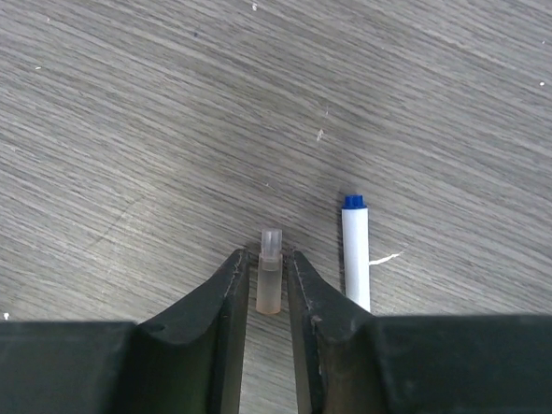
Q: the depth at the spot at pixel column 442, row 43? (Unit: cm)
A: I'd estimate 14.2 cm.
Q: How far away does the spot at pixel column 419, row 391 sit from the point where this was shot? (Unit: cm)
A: It's about 3.0 cm away.
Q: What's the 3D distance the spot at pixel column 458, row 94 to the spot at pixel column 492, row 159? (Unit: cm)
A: Estimated: 2.9 cm.
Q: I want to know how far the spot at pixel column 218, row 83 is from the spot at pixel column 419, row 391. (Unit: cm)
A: Straight line: 13.6 cm.
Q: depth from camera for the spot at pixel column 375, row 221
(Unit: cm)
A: Maybe 14.9 cm.
